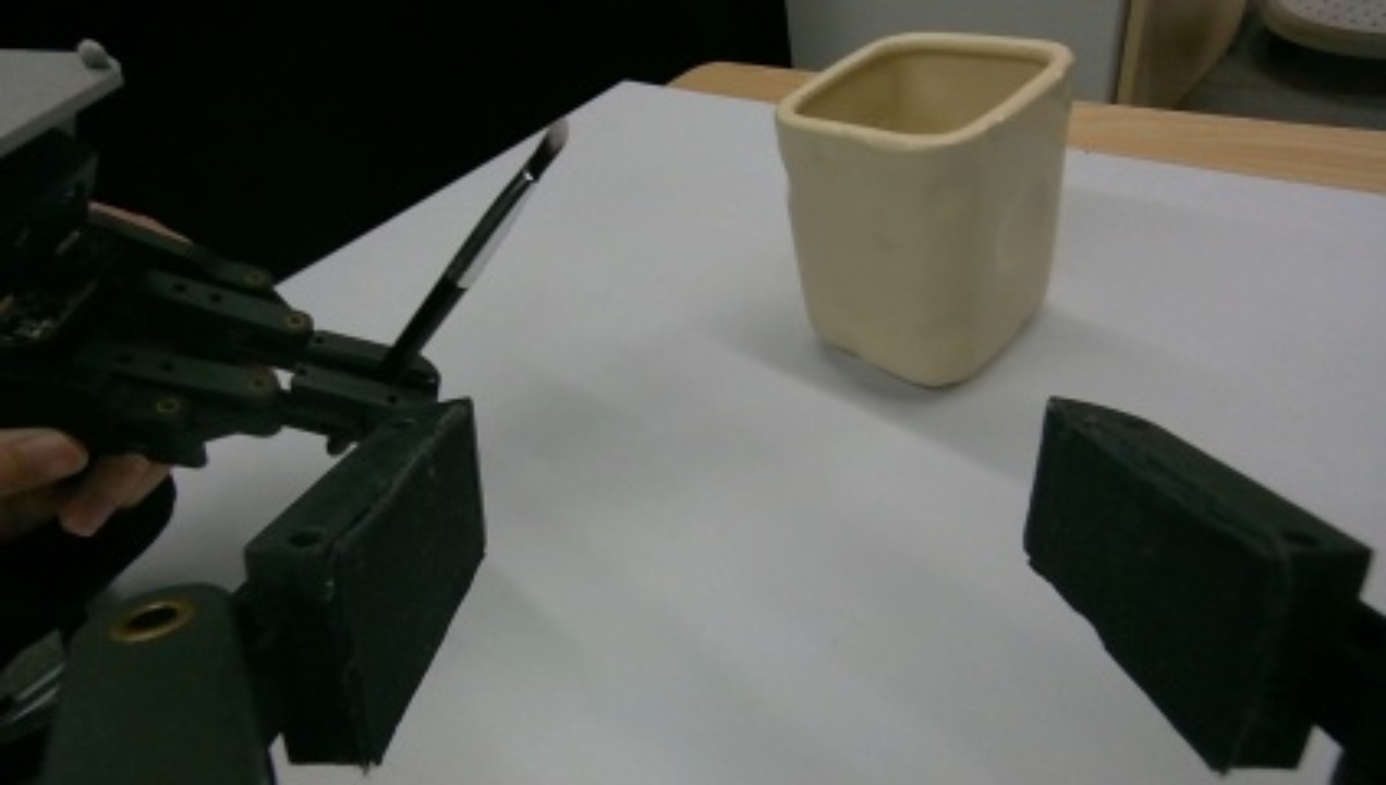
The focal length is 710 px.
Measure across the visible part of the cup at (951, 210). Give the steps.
Real size ≈ 9.7 cm
Opposite edges: (789, 200), (1057, 218)
Size in pixels = √((1057 - 789)² + (218 - 200)²) = 269 px
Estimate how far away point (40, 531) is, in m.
0.229
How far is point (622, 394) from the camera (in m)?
0.328
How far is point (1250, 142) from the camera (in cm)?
38.2
